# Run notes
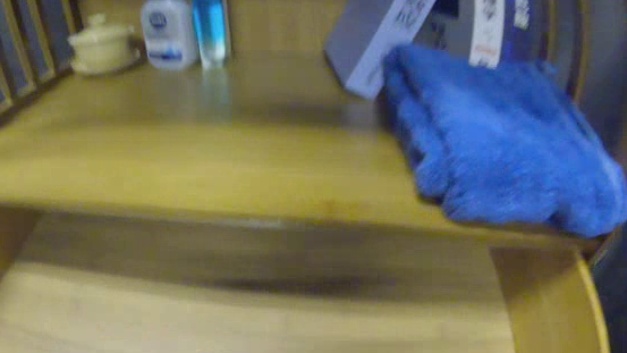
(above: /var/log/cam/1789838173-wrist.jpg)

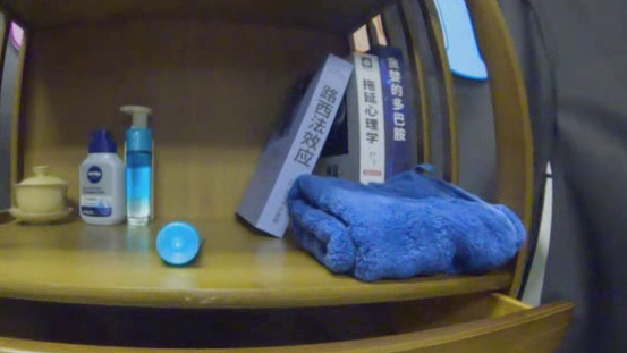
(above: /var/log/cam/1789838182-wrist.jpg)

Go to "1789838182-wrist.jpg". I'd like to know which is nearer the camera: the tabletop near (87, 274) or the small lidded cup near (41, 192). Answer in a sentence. It's the tabletop.
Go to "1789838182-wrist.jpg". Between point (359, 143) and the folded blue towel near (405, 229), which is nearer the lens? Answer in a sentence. That would be the folded blue towel near (405, 229).
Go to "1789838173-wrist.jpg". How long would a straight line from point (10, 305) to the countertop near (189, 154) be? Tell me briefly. Close to 0.229 m.
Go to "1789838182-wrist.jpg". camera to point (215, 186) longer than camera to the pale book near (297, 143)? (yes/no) Yes.
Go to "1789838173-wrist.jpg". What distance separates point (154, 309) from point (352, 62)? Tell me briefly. Straight line: 0.322 m.
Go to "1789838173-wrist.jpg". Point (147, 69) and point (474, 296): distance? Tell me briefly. approx 0.458 m
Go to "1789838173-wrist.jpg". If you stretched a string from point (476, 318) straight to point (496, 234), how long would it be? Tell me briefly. Roughly 0.113 m in a straight line.
